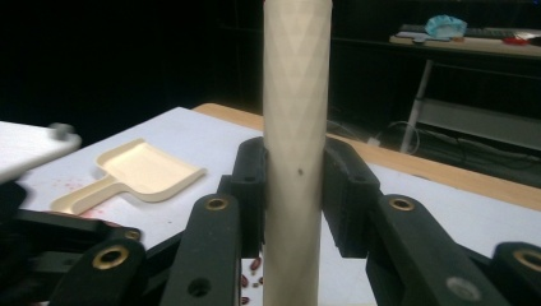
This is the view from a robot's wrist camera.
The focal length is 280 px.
- closer to viewer the spot at column 189, row 194 vs the spot at column 184, row 246: the spot at column 184, row 246
- closer to viewer the spot at column 350, row 65 vs the spot at column 22, row 213: the spot at column 22, row 213
- closer to viewer the spot at column 292, row 58 vs the spot at column 189, row 151: the spot at column 292, row 58
- estimated 3D distance, the spot at column 292, row 58 to the spot at column 189, row 151: 44.5 cm
- camera-to-spot at column 160, row 51 distance: 110.8 cm
- Distance (the spot at column 184, row 246, the spot at column 350, row 65): 192.8 cm
- direct distance the spot at column 189, row 194–the spot at column 160, row 51: 90.8 cm
